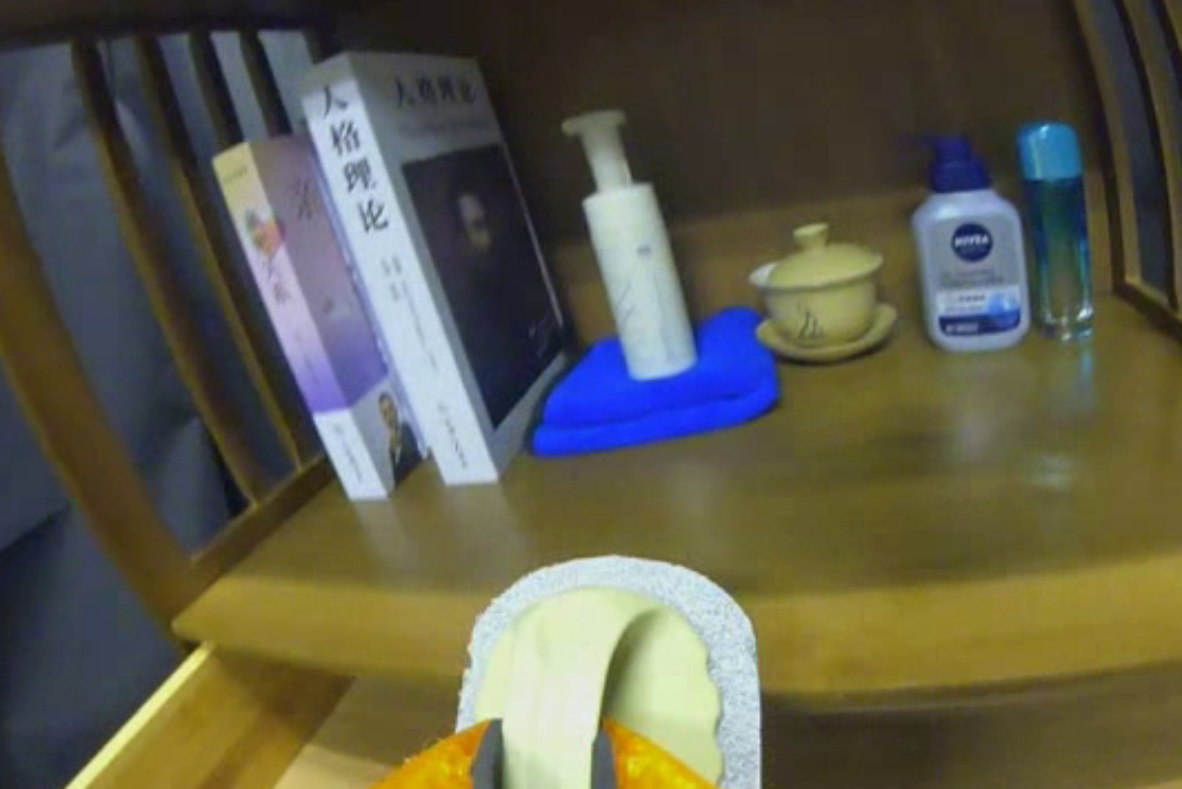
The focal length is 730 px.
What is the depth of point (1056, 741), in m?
0.23
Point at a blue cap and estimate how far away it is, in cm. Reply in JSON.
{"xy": [1052, 138], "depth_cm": 28.7}
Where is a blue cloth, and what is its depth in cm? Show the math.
Position in the image: (607, 412)
Edge pixels: (541, 413), (770, 357)
Apparent size = √((770 − 541)² + (413 − 357)²) = 236 px
True size ≈ 12.8 cm
Distance from the camera = focal length × true size ÷ apparent size = 730 × 12.8 ÷ 236 = 39.6 cm
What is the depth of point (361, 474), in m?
0.40
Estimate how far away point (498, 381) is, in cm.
39.6
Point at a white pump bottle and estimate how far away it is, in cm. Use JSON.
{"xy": [618, 212], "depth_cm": 38.7}
